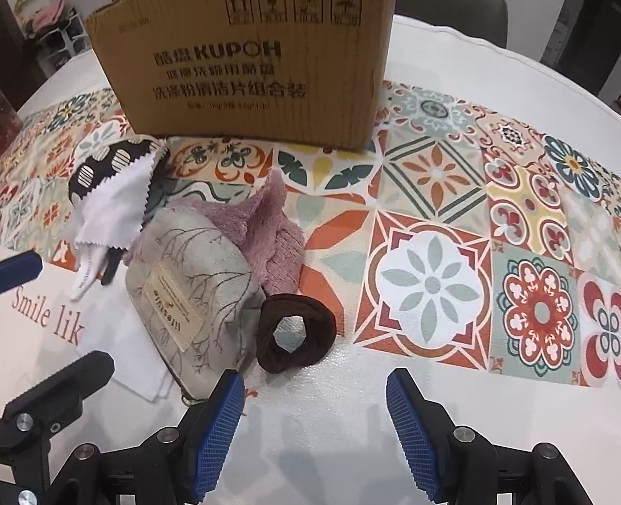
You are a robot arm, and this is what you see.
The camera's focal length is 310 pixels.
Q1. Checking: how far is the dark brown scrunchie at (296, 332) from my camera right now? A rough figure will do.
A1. 0.17 m

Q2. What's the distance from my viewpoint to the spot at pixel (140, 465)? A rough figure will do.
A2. 0.05 m

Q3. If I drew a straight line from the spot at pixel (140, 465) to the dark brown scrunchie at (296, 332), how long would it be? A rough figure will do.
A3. 0.12 m

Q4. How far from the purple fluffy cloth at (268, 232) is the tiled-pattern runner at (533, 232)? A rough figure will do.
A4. 0.21 m

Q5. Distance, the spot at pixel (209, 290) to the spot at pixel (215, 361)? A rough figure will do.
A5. 0.04 m

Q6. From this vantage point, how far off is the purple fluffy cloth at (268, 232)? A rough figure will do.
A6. 0.17 m

